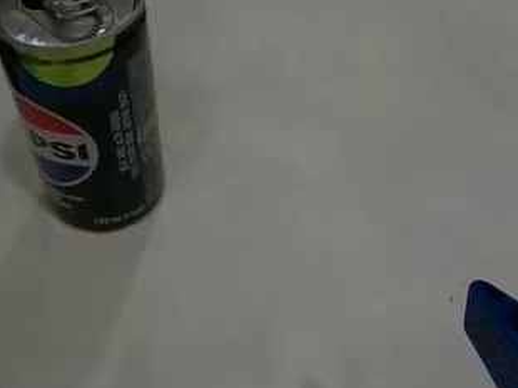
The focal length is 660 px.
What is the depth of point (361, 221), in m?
0.276
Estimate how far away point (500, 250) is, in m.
0.268
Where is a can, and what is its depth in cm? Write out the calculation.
Position in the image: (81, 92)
Edge pixels: (14, 101), (153, 84)
Size in pixels = √((153 - 14)² + (101 - 84)²) = 140 px
True size ≈ 4.8 cm
Depth = focal length × true size / size in pixels = 660 × 4.8 / 140 = 22.6 cm
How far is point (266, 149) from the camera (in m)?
0.301
